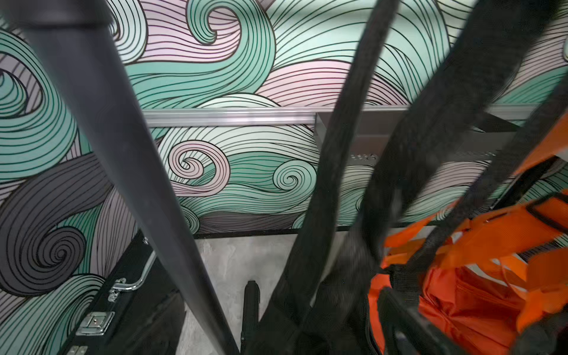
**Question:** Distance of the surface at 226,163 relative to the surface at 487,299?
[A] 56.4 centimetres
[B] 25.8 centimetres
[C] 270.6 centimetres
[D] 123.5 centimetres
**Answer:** A

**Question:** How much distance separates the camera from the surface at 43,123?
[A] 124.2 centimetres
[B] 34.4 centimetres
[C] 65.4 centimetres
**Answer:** B

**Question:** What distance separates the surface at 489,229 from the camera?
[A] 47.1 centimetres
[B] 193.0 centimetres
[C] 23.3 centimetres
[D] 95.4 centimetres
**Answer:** C

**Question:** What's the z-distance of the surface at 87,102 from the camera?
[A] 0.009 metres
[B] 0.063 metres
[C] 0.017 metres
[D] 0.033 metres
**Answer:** B

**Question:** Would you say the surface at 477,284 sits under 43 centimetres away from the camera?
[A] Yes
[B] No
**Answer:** A

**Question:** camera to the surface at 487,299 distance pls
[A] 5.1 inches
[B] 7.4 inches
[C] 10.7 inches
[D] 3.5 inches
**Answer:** C

